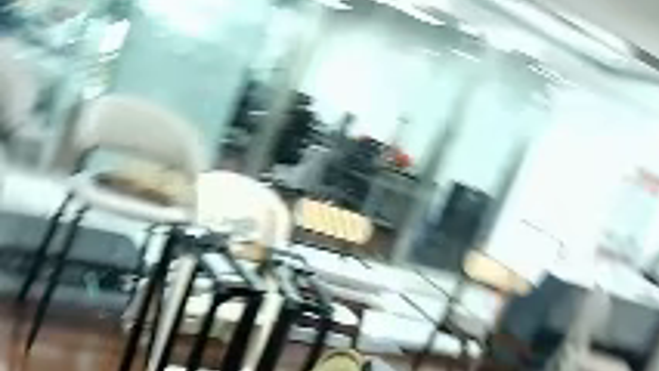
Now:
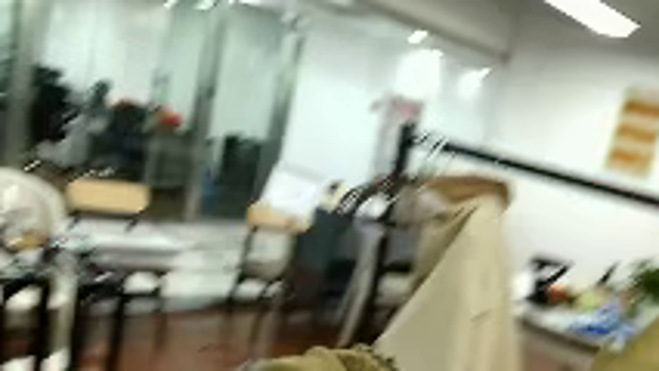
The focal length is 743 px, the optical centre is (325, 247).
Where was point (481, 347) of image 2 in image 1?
out of view
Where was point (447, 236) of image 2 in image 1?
out of view
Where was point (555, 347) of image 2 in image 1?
out of view
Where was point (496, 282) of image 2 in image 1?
out of view
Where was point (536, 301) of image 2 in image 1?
out of view
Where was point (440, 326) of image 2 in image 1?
out of view
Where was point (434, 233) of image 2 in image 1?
out of view
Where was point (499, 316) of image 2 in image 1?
out of view
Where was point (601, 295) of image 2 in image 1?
out of view
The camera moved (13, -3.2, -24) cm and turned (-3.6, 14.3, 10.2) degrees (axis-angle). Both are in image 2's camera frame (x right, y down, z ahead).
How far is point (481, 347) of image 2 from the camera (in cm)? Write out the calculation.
Same point in image 1: out of view, so can't triangulate
Depth by eye ≈ 121.1 cm
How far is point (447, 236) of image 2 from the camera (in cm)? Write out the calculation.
Same point in image 1: out of view, so can't triangulate
Depth by eye ≈ 129.7 cm
